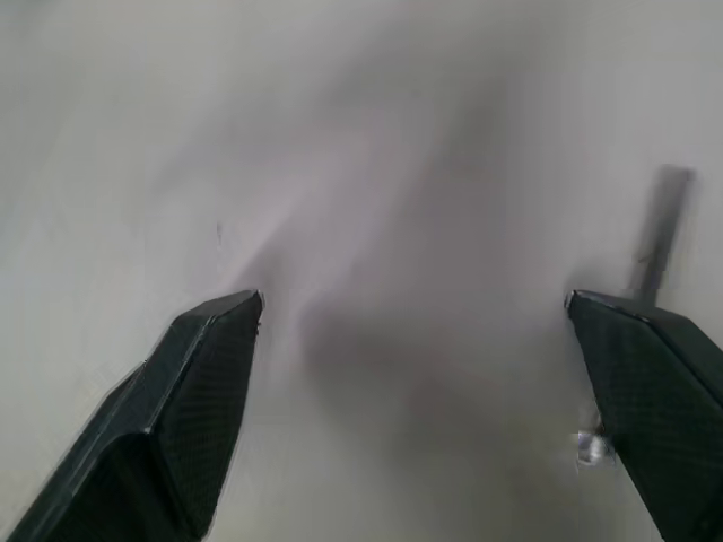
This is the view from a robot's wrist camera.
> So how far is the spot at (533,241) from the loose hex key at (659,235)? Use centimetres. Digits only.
2.7
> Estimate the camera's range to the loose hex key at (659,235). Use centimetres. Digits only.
9.9
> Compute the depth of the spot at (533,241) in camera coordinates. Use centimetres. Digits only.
10.3
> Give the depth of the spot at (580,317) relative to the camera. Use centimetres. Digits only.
9.5
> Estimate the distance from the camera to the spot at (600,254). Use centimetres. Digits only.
10.0
